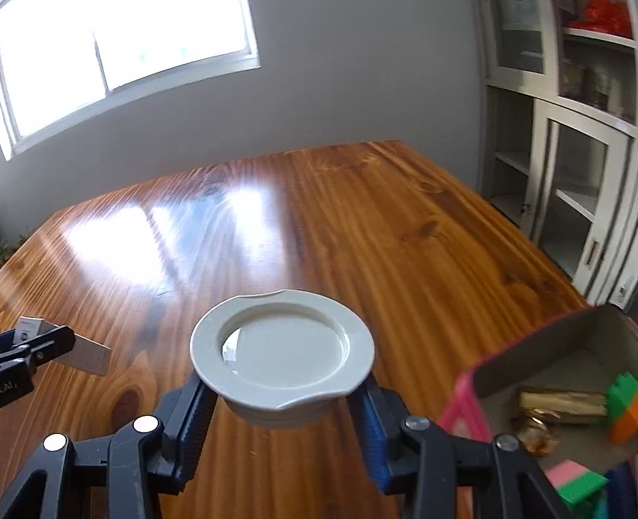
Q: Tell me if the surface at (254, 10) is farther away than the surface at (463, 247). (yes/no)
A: Yes
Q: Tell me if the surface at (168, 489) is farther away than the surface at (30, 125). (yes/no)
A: No
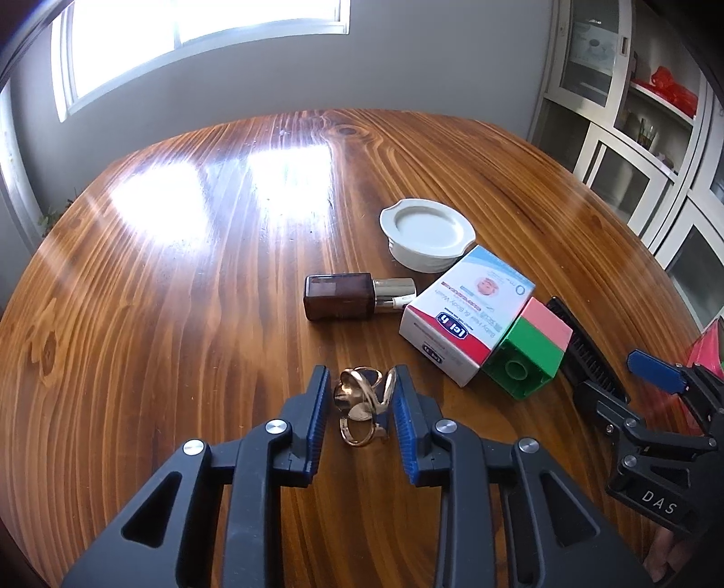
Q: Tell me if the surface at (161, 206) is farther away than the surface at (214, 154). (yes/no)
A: No
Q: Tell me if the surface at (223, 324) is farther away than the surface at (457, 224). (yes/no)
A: No
